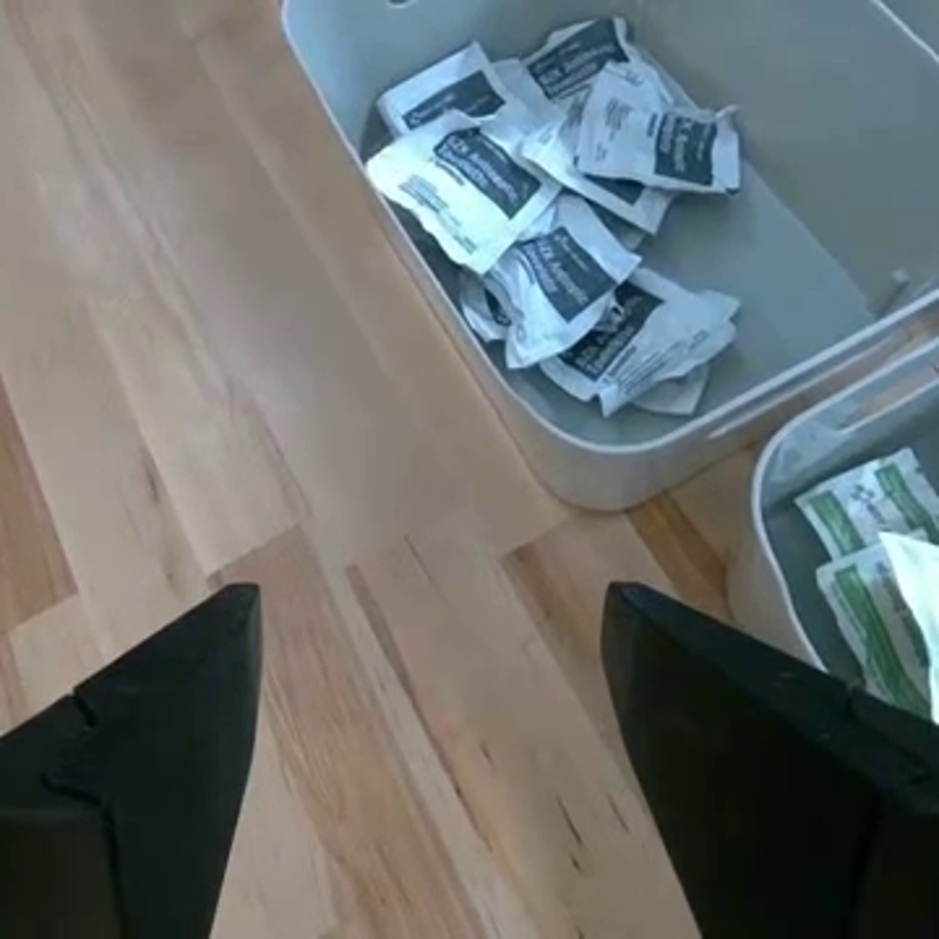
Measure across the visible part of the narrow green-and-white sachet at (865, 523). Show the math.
Physical size: about 3.3 cm
Endpoints: (826, 543), (933, 489)
Size in pixels = sqrt((933 - 826)^2 + (543 - 489)^2) = 120 px
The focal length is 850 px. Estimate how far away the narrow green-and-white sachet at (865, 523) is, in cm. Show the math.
Depth = focal length * physical size / size in pixels = 850 * 3.3 / 120 = 23.4 cm
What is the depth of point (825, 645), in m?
0.224
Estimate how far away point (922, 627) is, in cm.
18.7
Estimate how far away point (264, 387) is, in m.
0.317
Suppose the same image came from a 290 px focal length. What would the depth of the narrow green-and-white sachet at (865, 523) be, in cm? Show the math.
Depth = focal length * physical size / size in pixels = 290 * 3.3 / 120 = 8.0 cm
